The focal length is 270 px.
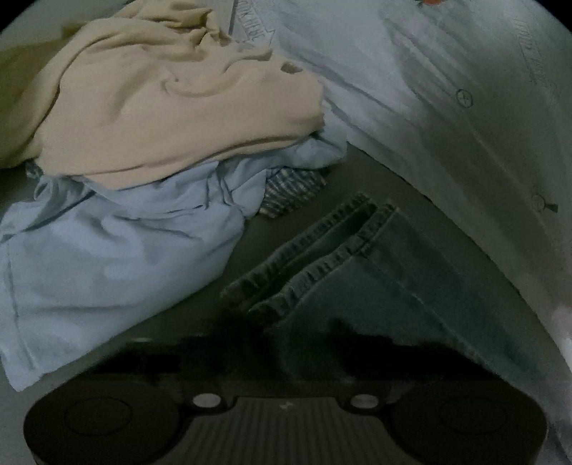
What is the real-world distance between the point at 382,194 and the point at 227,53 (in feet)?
0.859

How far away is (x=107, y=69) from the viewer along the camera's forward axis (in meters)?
0.143

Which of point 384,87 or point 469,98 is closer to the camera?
point 469,98

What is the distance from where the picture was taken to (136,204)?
6.94 inches

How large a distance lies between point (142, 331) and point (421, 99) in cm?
46.2

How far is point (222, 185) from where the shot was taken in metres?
0.220

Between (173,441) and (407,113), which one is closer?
(173,441)

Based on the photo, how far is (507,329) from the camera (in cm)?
25.8

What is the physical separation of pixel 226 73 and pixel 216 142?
6.7 centimetres

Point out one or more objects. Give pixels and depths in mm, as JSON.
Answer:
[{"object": "grey table", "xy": [200, 304], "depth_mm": 170}, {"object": "pale buttoned shirt", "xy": [464, 118], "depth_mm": 293}, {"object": "beige garment", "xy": [171, 104], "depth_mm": 160}, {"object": "crumpled pale blue shirt", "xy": [118, 246], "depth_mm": 166}]

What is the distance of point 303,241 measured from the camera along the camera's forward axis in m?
0.231

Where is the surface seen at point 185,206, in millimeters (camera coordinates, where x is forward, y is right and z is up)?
(191, -75, 40)

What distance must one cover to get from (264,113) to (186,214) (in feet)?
0.323

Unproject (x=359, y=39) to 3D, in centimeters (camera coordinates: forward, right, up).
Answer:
(31.1, 12.1, 35.5)

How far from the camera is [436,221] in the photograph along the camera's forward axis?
35.5cm

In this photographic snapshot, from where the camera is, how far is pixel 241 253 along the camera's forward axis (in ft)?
0.684

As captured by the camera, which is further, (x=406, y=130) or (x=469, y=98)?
(x=406, y=130)

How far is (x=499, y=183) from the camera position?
302 mm
